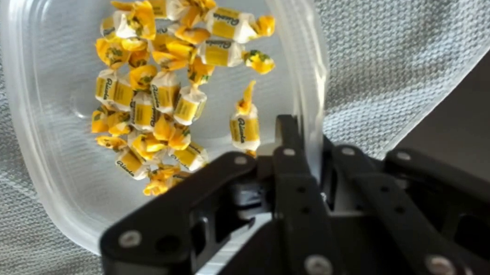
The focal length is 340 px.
Compute the real length of the candy at (232,24). Roughly is fine.
Answer: 0.04 m
